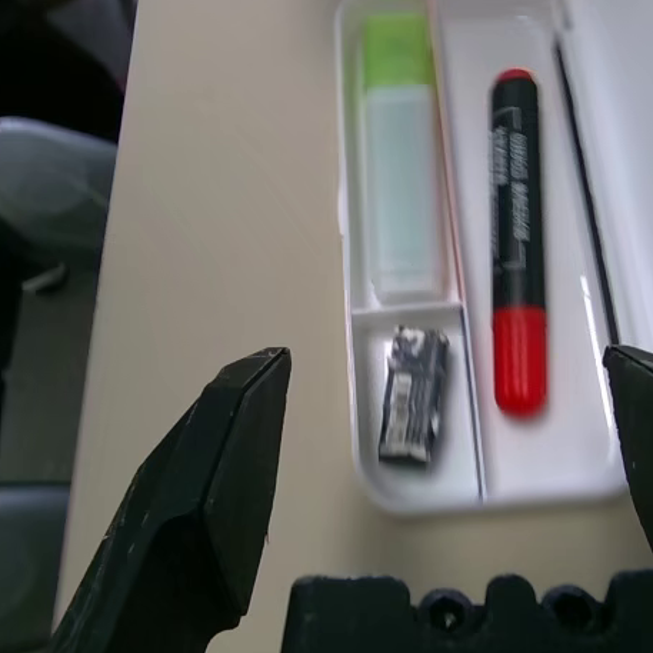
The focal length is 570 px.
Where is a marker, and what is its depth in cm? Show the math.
Position in the image: (519, 296)
Opposite edges: (492, 242), (542, 241)
Span in pixels = sqrt((542 - 492)^2 + (242 - 241)^2) = 50 px
Actual span ≈ 1.6 cm
Distance = focal length * actual span / span in pixels = 570 * 1.6 / 50 = 18.2 cm
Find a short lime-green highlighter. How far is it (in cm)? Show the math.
Position in the image: (395, 39)
Opposite edges: (363, 52), (430, 48)
Span in pixels = sqrt((430 - 363)^2 + (52 - 48)^2) = 67 px
Actual span ≈ 2.6 cm
Distance = focal length * actual span / span in pixels = 570 * 2.6 / 67 = 22.1 cm
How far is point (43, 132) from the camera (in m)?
0.366
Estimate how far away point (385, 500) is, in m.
0.169
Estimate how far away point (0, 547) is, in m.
0.301
